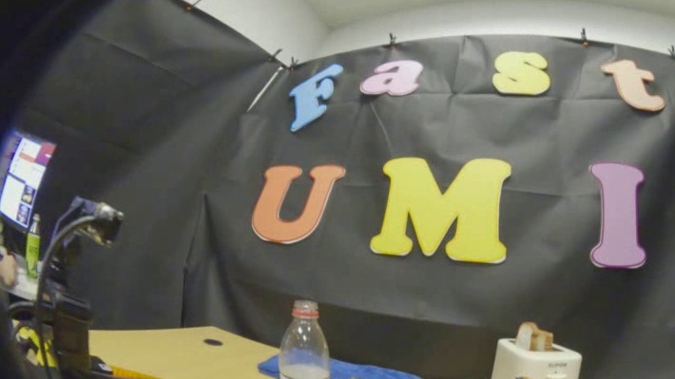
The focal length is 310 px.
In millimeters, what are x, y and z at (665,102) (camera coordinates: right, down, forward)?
(944, -417, 500)

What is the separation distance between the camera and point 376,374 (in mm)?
580

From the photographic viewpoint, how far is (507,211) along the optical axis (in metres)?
0.67

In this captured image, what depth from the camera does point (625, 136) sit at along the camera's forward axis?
0.56 m

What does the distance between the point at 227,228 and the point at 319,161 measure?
1.524 ft

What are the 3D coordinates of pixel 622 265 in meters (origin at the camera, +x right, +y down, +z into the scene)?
(0.624, 0.168, 0.438)

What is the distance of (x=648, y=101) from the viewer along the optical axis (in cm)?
54.2

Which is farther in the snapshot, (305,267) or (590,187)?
(305,267)

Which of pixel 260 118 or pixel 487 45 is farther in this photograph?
pixel 260 118

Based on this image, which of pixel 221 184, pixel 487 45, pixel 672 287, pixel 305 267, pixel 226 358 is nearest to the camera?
pixel 672 287

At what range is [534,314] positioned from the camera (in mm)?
523

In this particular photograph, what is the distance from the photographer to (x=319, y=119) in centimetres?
123.5

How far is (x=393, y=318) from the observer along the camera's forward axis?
2.257 feet

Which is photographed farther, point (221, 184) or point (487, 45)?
point (221, 184)

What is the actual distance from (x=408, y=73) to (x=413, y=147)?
0.45 metres

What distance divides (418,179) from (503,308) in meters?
0.46

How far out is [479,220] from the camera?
0.69m

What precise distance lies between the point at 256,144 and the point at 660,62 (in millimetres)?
1722

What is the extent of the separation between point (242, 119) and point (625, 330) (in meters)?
1.80

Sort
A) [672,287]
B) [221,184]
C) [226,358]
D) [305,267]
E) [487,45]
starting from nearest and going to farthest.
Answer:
[672,287] → [226,358] → [305,267] → [487,45] → [221,184]

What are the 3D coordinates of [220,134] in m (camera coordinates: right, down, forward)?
(-0.603, -0.326, 1.422)

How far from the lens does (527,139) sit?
74.0 cm

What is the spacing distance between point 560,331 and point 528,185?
0.43m
